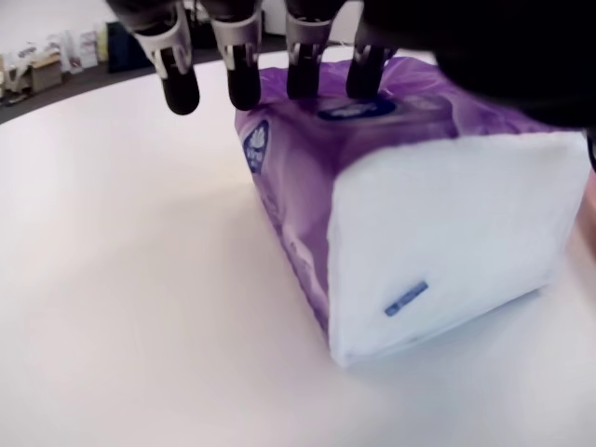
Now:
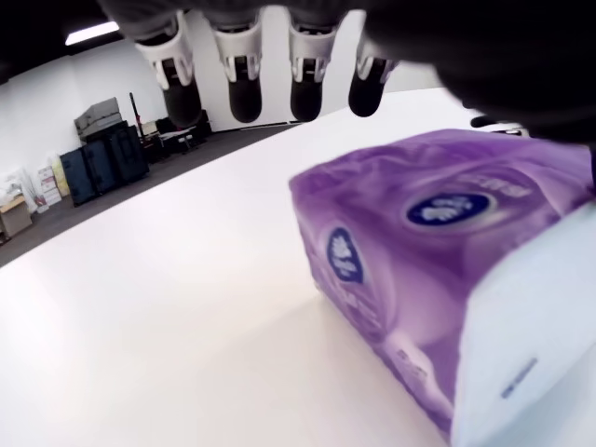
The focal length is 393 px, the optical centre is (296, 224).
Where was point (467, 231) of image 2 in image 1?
on the gripper
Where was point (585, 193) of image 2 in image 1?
on the gripper
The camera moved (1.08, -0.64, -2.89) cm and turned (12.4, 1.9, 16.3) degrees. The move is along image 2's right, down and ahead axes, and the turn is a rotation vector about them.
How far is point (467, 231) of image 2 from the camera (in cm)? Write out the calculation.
Match in image 1: it moves with the camera, so can't triangulate
Depth by eye ~ 7.9 cm
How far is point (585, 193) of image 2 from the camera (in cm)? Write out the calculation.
Match in image 1: it moves with the camera, so can't triangulate
Depth by eye ~ 7.6 cm
